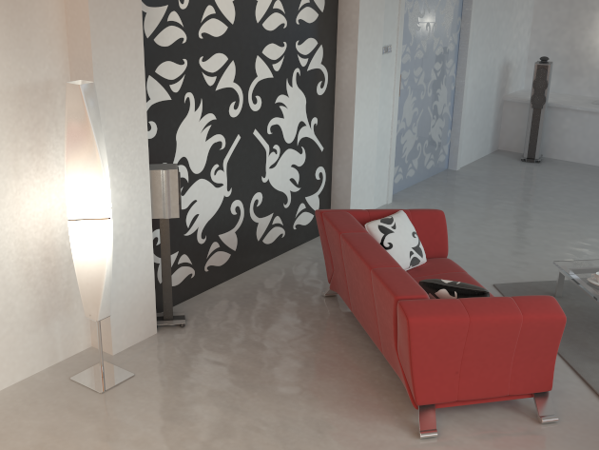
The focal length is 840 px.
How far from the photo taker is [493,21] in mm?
9480

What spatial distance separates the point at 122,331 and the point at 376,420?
1.74m

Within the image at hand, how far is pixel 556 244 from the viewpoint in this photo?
7.37 m

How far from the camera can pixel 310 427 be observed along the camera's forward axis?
15.0ft

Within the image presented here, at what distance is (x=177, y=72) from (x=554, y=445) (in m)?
3.23

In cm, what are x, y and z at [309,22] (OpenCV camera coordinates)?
(7, -157, 664)

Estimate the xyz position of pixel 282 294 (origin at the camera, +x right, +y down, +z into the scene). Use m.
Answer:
(-0.12, 0.52, 6.24)

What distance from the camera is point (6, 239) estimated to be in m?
4.68

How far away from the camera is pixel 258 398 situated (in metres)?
4.86

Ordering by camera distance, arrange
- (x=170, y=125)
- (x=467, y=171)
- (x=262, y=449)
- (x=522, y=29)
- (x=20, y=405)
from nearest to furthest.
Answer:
(x=262, y=449) → (x=20, y=405) → (x=170, y=125) → (x=467, y=171) → (x=522, y=29)

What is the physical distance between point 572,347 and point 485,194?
10.9ft

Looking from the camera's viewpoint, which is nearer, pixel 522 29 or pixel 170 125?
pixel 170 125

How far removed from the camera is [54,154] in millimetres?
4840

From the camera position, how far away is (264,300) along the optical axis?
20.2ft

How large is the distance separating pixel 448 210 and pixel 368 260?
3.39 metres

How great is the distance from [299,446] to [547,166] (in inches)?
246

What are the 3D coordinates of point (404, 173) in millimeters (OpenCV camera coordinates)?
(1071, -522, 8716)

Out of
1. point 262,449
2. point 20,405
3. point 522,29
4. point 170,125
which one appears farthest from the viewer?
point 522,29

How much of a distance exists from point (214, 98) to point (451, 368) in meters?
2.56

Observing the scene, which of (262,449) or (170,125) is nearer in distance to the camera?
(262,449)

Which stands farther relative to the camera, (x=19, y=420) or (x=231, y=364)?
(x=231, y=364)

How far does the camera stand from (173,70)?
5506 mm

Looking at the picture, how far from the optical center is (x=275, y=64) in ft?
21.0
